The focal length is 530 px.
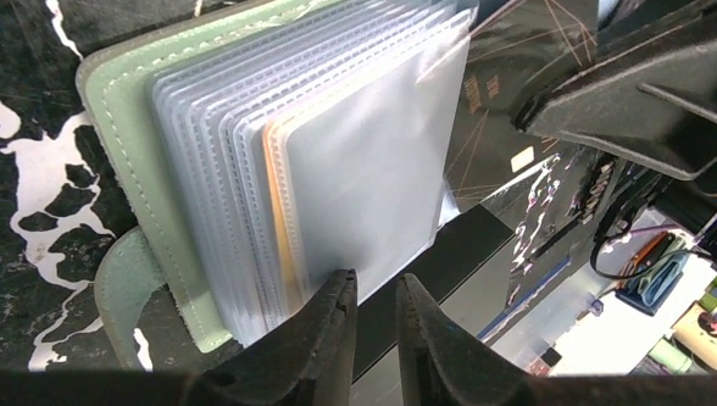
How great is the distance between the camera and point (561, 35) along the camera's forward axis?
13.8 centimetres

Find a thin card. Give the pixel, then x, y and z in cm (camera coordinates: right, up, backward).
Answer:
[532, 42], at (4.5, 4.1, -13.4)

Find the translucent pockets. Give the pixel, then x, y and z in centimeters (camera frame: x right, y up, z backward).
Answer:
(361, 150), at (0.1, 1.1, -11.6)

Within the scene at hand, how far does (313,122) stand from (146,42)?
3.1 cm

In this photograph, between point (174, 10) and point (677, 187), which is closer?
point (174, 10)

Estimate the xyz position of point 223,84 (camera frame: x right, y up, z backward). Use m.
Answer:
(-0.024, 0.021, -0.094)

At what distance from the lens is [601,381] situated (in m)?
0.033

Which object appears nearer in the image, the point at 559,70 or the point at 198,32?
the point at 198,32

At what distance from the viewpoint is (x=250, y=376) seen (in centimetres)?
7.6

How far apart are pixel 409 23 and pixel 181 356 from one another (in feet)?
0.382

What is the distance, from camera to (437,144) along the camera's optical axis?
0.140 metres

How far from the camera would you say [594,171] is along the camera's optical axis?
345 millimetres

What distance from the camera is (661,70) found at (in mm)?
151

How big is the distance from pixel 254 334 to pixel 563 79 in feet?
0.367

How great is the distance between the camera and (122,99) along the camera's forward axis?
94 mm

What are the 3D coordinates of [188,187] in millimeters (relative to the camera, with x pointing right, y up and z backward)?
(-34, 3, -108)

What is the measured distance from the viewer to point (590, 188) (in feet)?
1.180

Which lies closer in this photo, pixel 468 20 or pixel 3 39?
pixel 3 39

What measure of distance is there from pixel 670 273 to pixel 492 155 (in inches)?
33.18
